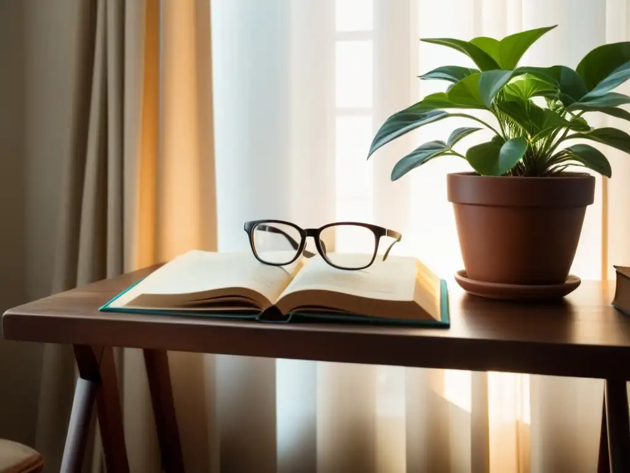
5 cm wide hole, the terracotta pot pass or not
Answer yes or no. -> No.
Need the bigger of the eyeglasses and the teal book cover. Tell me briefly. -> The teal book cover, I'd say.
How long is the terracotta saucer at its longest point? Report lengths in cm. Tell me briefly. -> I'd say 11.1 cm.
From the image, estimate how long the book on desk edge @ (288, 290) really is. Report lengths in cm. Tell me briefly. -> Somewhere around 31.9 cm.
